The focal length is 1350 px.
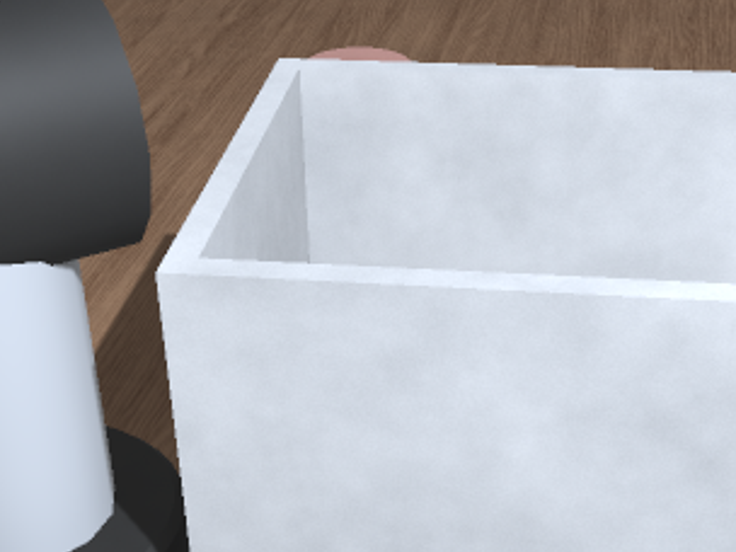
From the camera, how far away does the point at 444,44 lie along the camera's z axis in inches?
44.66

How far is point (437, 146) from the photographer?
60.4 centimetres

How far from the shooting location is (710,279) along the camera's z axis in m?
0.61

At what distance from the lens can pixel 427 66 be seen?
59.3 cm

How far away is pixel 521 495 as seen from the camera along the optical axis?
454 mm

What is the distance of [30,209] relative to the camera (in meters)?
0.44

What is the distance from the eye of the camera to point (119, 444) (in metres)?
0.58

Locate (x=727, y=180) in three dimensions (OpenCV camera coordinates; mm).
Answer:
(157, -41, 591)

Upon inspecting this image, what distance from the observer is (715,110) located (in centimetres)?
57.7

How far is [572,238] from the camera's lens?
0.61 m
